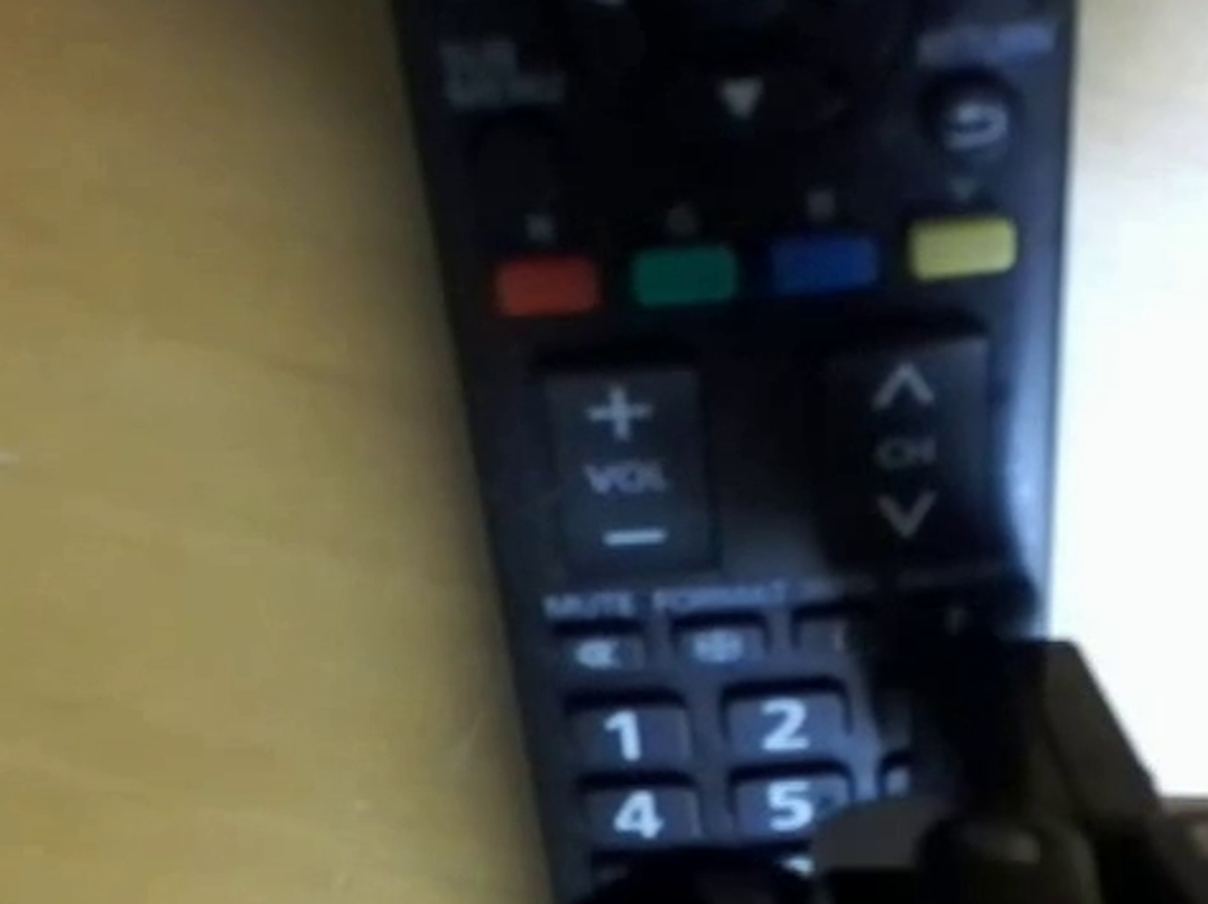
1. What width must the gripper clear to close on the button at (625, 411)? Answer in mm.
13 mm
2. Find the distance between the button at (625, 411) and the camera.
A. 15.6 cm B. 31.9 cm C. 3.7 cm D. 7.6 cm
A. 15.6 cm
